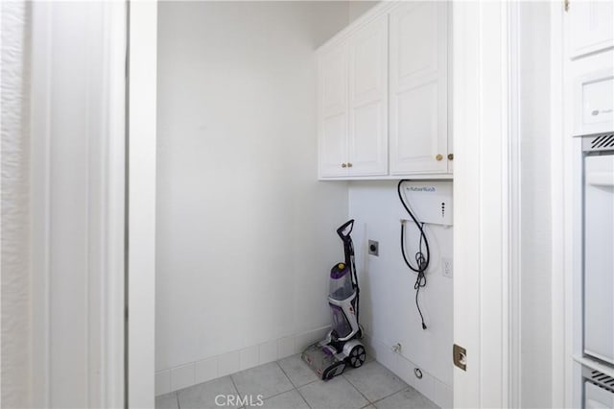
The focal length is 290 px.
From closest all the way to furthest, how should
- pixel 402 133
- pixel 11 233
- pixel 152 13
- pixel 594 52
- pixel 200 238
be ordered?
pixel 11 233 < pixel 152 13 < pixel 594 52 < pixel 402 133 < pixel 200 238

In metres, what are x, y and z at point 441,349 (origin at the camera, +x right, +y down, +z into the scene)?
(0.81, 0.87, 1.77)

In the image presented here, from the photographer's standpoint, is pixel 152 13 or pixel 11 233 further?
pixel 152 13

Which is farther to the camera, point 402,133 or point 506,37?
point 402,133

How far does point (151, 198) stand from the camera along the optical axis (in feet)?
1.23

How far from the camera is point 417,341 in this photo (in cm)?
192

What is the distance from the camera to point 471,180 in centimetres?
77

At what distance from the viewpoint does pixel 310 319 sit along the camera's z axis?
2.38m

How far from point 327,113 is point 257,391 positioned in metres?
2.01

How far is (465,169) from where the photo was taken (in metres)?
0.79

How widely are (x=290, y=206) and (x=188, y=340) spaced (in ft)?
3.79

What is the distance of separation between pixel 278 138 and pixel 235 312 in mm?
1318

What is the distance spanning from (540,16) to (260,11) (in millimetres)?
1924

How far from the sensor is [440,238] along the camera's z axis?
1.79 m

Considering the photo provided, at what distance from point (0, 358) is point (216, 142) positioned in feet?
6.11

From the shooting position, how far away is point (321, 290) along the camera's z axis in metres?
2.45

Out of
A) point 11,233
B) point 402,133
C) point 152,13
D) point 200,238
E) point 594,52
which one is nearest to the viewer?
point 11,233

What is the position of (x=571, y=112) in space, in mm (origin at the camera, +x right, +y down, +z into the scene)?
(672, -233, 747)

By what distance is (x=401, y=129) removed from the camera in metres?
1.67

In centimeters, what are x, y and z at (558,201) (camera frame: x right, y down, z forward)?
(67, -1, 78)

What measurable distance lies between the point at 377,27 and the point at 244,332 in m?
2.22

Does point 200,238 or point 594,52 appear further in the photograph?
point 200,238

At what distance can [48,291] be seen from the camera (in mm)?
294
